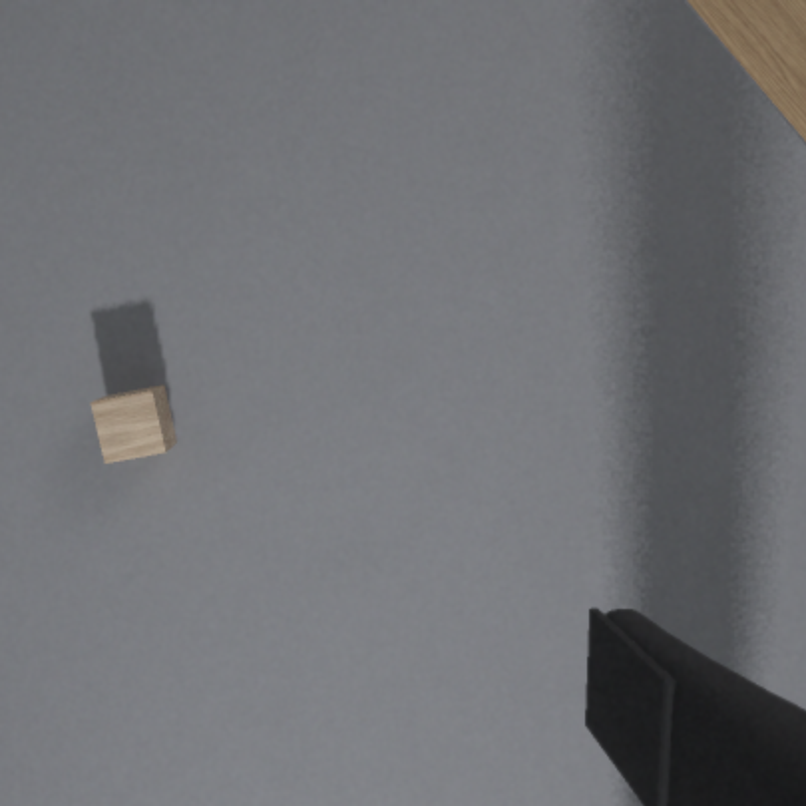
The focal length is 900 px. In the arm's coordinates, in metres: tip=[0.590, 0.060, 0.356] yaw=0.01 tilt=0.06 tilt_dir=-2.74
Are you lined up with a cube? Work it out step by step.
Cube: at (134, 424)
Spot straight below the gripper: (304, 421)
Gap right in the picture ≈ -0.071 m
Gap up in the picture ≈ 0.003 m
Picture right, in the arm's axes = (cos(yaw), sin(yaw)) = (cos(0.01), sin(0.01)) = (1.000, 0.010)
Picture up, in the arm's axes = (-sin(yaw), cos(yaw)) = (-0.010, 1.000)
Move = gap right · picture right + gap up · picture up = -0.071 · (1.000, 0.010) + 0.003 · (-0.010, 1.000) = (-0.071, 0.002) m
Goal = tip + move = (0.590, 0.060) + (-0.071, 0.002) = (0.519, 0.062) m
Distance to move = √((-0.071)² + 0.002²) = 0.071 m
Lined up (within 0.02 m)? 0.071 ≥ 0.02, so no
